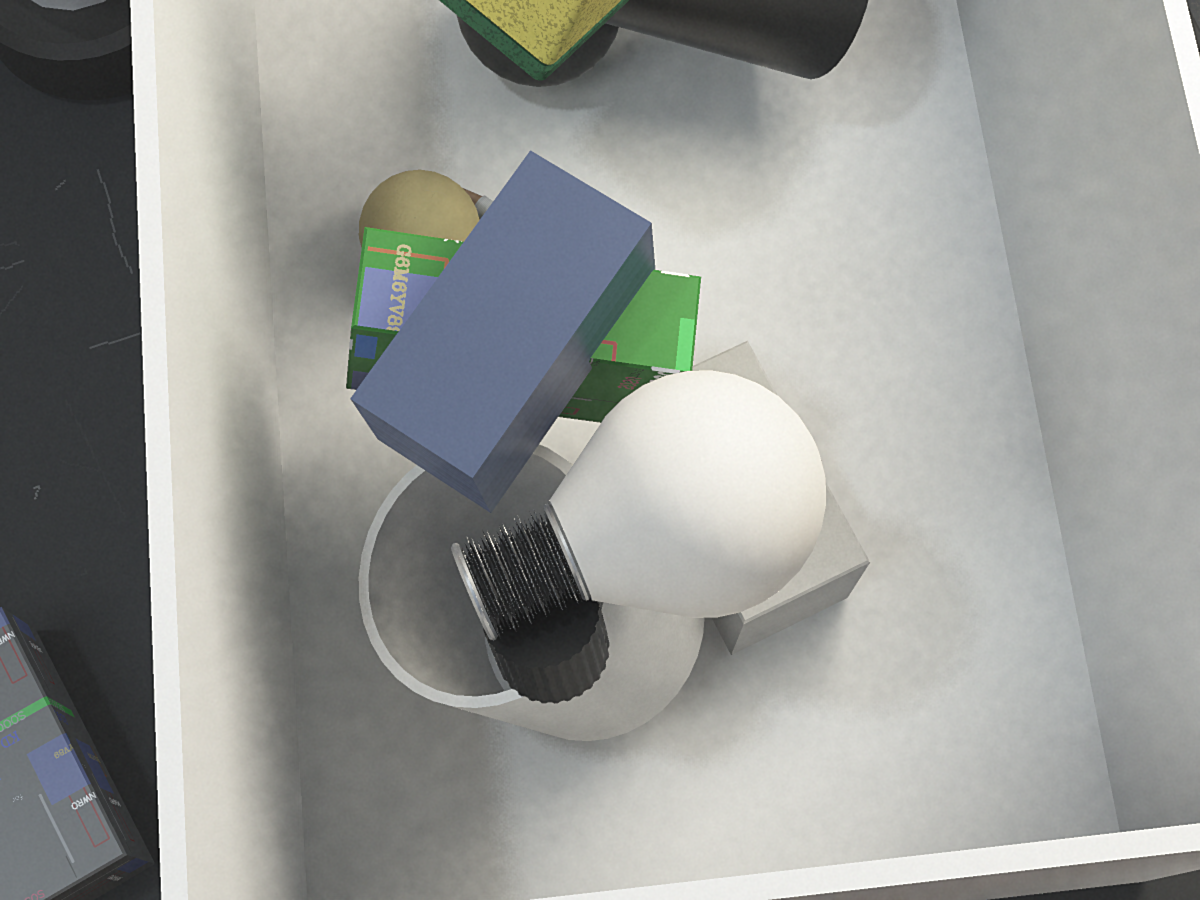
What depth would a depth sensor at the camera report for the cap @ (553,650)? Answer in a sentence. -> That's 42.0 centimeters.
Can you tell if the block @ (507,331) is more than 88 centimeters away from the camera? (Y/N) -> N.
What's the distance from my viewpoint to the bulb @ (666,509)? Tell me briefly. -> Maybe 39.2 centimeters.
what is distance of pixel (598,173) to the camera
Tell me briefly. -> About 60.3 centimeters from the camera.
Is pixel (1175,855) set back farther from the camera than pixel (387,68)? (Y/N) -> N.
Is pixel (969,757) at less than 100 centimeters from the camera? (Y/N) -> Y.
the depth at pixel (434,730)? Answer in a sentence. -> Its depth is about 54.5 centimeters.
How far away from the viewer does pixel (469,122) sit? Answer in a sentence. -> It's roughly 60.9 centimeters from the lens.
